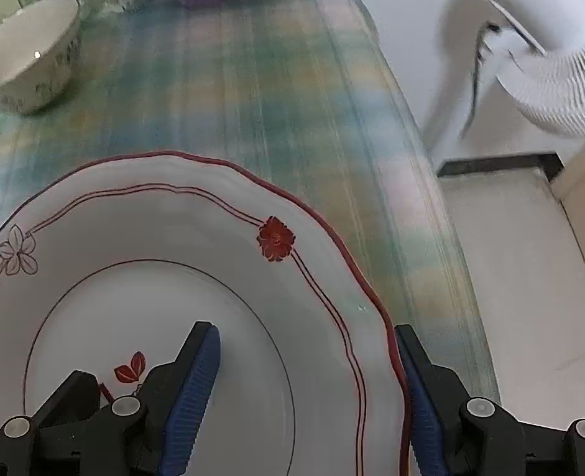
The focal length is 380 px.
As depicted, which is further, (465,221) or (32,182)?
(465,221)

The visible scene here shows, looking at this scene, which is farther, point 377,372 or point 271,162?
point 271,162

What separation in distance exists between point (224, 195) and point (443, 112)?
2.571 ft

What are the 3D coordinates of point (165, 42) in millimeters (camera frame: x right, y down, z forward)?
(-120, -182, 310)

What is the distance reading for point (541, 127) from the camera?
427 millimetres

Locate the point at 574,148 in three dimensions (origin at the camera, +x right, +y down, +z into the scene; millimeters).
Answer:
(867, -276, 924)

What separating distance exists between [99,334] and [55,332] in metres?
0.02

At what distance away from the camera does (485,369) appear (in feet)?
0.65

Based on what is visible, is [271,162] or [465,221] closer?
[271,162]

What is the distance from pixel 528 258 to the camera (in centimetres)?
97.6

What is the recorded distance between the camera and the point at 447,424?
7.0cm

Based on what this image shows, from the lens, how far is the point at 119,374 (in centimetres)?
12.5

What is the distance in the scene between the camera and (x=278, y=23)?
0.31m

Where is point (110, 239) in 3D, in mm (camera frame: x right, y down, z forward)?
(-68, 1, 132)

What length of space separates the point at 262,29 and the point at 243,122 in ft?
0.38

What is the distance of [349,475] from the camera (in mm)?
86

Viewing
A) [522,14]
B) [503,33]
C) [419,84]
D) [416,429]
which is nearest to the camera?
[416,429]

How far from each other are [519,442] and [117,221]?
0.14 metres

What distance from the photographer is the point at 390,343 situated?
3.70 inches

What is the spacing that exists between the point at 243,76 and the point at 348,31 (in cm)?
10.7

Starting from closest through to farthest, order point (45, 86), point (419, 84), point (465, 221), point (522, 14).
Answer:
point (45, 86) → point (522, 14) → point (419, 84) → point (465, 221)

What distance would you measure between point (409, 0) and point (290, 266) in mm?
568

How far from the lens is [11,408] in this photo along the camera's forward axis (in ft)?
0.38
